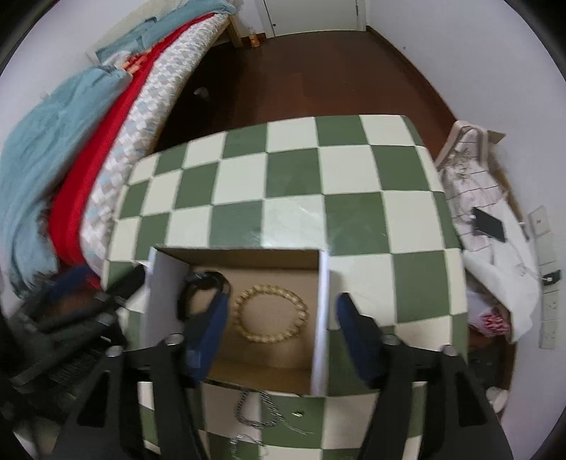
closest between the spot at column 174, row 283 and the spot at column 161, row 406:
the spot at column 161, row 406
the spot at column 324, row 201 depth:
264 mm
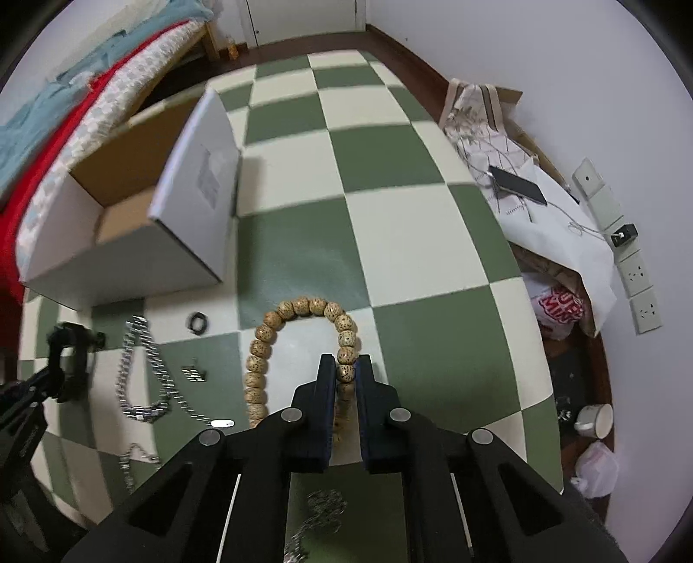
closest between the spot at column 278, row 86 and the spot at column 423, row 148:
the spot at column 423, row 148
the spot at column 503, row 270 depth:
151 mm
